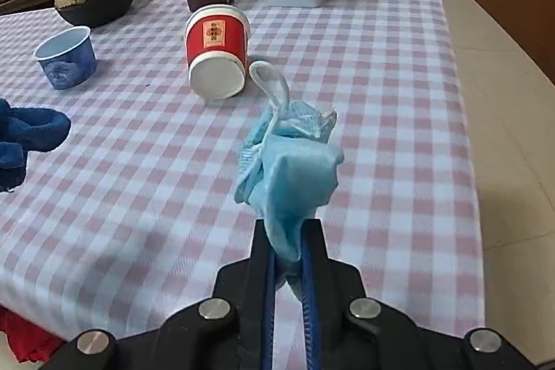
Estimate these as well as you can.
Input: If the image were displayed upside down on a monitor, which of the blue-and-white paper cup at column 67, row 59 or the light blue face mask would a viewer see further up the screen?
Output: the light blue face mask
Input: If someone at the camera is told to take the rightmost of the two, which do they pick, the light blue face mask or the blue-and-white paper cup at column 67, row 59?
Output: the light blue face mask
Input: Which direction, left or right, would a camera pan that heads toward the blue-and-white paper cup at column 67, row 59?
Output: left
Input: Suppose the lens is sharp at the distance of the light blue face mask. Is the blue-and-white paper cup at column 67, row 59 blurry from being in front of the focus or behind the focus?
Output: behind the focus
